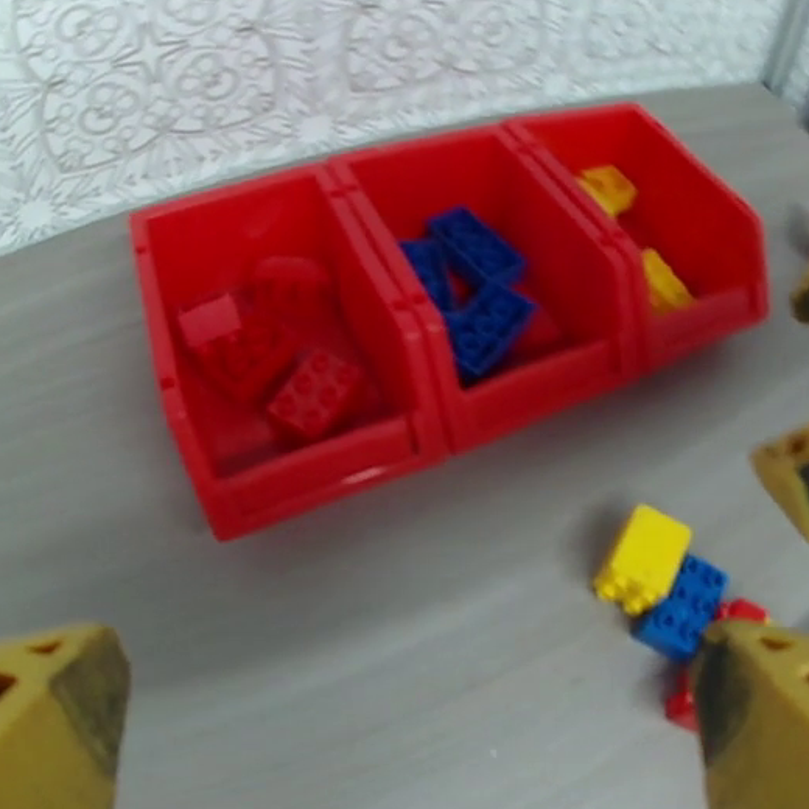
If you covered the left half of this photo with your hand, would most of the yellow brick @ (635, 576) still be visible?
yes
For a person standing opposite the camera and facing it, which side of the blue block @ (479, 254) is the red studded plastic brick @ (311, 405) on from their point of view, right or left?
right
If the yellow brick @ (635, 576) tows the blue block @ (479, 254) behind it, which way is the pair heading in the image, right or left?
right
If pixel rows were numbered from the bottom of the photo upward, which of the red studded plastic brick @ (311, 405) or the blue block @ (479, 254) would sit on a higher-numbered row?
the blue block
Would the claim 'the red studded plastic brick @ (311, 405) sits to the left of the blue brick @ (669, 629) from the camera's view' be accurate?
yes
